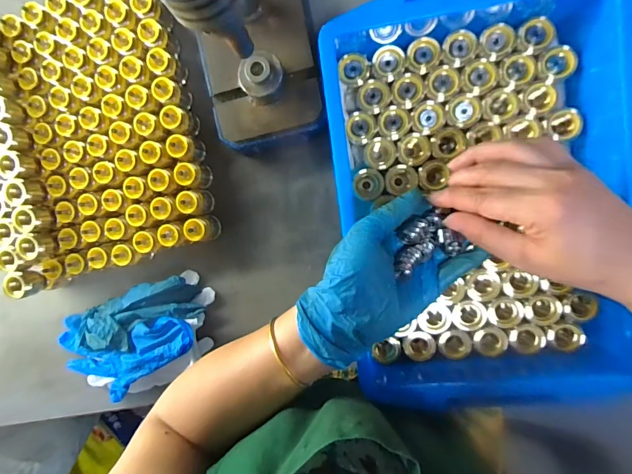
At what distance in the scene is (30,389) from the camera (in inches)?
19.24

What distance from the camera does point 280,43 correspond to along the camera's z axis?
403mm

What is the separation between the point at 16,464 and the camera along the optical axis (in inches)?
21.03

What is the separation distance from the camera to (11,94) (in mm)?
421

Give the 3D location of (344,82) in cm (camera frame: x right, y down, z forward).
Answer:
(2.7, -15.4, 38.4)

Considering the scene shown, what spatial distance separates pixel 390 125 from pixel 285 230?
0.173 m

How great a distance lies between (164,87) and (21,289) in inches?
11.39

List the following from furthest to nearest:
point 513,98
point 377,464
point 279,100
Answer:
point 279,100, point 513,98, point 377,464

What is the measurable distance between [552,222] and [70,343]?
0.544 metres

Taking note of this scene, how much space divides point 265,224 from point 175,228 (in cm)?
11.0

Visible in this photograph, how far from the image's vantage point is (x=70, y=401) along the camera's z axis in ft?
1.562

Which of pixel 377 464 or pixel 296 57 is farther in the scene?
pixel 296 57

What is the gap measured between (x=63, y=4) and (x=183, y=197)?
263 millimetres

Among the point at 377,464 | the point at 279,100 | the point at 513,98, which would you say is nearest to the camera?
the point at 377,464

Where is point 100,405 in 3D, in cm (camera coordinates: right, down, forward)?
(-29.2, 22.7, 48.6)

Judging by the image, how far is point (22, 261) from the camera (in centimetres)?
41.0

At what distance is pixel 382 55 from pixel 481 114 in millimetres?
109

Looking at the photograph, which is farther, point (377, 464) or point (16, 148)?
point (16, 148)

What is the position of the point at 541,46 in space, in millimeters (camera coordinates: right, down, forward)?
(202, -173, 370)

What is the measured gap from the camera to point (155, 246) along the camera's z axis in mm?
429

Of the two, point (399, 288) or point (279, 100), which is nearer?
point (399, 288)

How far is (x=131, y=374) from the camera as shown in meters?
0.459

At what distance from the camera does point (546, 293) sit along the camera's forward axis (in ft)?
1.265
